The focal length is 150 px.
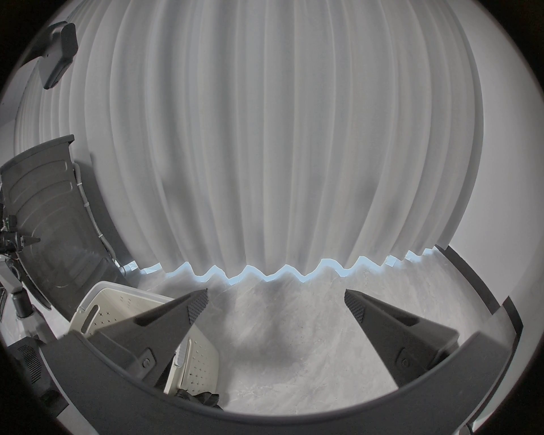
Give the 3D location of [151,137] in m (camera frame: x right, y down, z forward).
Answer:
(-0.493, -0.325, 0.451)

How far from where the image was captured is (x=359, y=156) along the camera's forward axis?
0.478 m

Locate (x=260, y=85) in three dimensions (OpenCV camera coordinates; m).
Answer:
(-0.035, -0.403, 0.359)

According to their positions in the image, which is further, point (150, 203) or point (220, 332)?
point (150, 203)

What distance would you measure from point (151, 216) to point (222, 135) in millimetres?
516

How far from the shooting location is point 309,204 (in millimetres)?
581

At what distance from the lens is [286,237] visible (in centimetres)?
65.1

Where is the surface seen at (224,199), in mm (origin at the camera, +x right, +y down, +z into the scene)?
(-174, -65, 529)

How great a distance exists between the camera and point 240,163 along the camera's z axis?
1.691 feet

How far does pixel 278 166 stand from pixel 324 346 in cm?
70.0

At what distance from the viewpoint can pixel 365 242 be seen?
2.224ft

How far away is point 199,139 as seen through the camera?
43.8 cm

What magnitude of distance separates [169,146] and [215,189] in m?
0.238

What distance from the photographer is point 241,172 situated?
530 mm

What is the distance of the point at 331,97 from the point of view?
0.359 meters

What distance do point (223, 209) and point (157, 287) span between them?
2.095ft

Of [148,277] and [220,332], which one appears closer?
[220,332]

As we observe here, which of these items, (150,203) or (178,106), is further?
(150,203)

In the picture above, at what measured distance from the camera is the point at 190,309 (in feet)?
0.260

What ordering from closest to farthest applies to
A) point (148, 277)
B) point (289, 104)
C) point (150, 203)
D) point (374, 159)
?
point (289, 104) → point (374, 159) → point (150, 203) → point (148, 277)

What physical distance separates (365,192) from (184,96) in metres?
0.785

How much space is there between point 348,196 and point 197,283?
2.813 ft

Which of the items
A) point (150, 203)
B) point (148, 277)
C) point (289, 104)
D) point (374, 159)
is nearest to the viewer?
point (289, 104)
